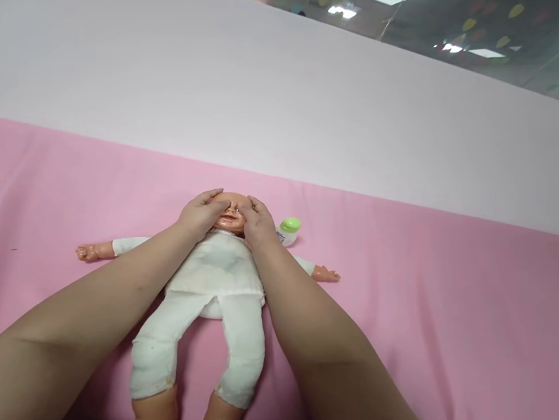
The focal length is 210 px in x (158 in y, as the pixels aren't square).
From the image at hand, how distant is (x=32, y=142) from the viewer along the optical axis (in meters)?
0.530

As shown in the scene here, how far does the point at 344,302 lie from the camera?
43.5 cm

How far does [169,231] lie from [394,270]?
55.7 cm

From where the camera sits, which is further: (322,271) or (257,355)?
(322,271)

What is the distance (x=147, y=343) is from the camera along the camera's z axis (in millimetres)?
207

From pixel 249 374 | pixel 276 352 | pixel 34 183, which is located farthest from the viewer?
pixel 34 183

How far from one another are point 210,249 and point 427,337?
46.3 cm

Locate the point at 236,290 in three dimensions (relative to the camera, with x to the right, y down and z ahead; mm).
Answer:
(-65, 156, 298)

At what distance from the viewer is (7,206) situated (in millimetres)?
347

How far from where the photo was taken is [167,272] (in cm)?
30.4

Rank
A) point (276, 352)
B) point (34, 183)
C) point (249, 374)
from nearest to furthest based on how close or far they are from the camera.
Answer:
point (249, 374)
point (276, 352)
point (34, 183)

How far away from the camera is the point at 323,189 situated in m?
0.884

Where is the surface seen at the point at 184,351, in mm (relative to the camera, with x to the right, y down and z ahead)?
(-129, 254, 257)

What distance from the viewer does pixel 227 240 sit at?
0.386m

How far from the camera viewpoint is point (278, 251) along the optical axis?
0.377 meters

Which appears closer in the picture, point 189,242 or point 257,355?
point 257,355

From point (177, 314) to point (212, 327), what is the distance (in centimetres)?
8.3

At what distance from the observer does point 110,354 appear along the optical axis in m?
0.206

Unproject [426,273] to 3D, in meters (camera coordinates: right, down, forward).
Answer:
(0.378, 0.224, 0.623)

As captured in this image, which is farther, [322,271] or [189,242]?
[322,271]

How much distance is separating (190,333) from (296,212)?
1.568 feet

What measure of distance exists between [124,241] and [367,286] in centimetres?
51.3

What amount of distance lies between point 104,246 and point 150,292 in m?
0.152
